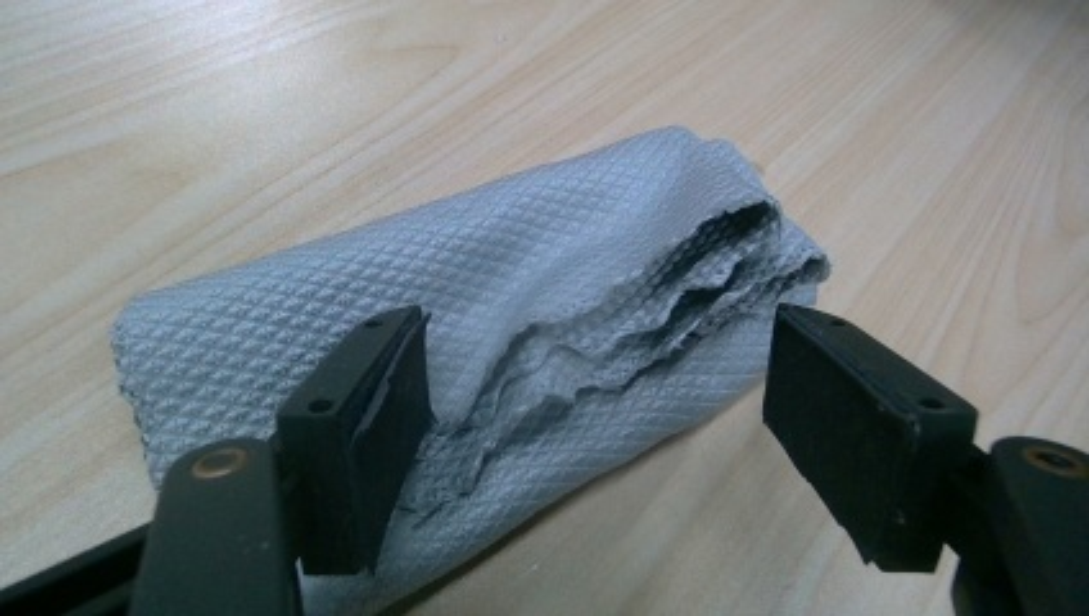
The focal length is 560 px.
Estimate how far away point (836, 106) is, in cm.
18.0
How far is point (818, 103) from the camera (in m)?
0.179
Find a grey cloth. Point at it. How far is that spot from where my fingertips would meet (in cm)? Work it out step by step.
Where the fingertips would meet: at (592, 345), depth ≈ 11.4 cm
Grey cloth: at (514, 319), depth ≈ 10.9 cm
Ahead = object depth - fingertip depth = 10.9 - 11.4 = -0.5 cm
Right of the fingertips ≈ -1.5 cm
Down from the fingertips ≈ -0.5 cm
Distance = sqrt(ahead^2 + right^2 + down^2) = sqrt((-0.5)^2 + (-1.5)^2 + (-0.5)^2) = 1.7 cm
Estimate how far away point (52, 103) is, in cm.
13.2
